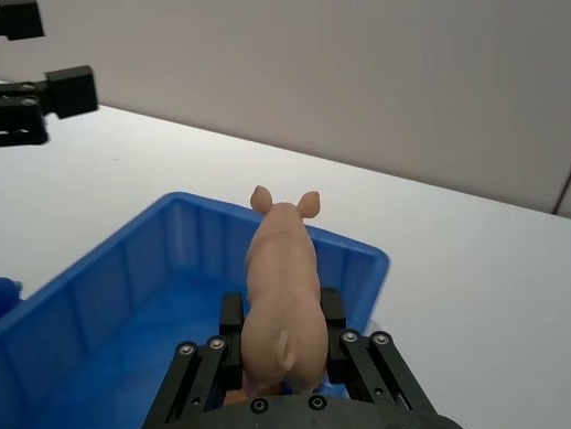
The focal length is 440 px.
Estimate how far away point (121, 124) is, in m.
0.638
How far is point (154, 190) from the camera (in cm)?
49.0
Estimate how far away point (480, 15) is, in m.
0.435
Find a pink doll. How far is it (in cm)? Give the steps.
Pixel: (280, 261)
Edge pixels: (247, 291), (320, 291)
Size in the image = 320 - 247 = 73 px
Real size ≈ 2.6 cm
Depth = focal length × real size / size in the image = 440 × 2.6 / 73 = 15.7 cm
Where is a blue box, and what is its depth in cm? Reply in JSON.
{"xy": [84, 295], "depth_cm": 27.5}
